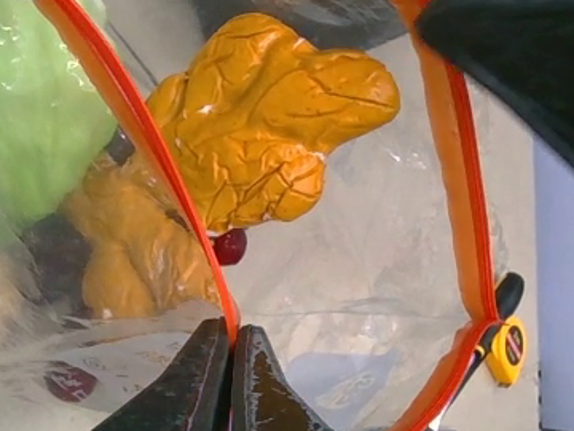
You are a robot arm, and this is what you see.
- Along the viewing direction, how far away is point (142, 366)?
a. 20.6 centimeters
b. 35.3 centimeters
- a.
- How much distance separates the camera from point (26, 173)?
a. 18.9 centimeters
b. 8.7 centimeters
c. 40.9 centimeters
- a.
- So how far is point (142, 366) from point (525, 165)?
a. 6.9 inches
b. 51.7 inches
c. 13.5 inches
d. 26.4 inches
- d.
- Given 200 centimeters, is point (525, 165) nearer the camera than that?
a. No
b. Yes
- b.
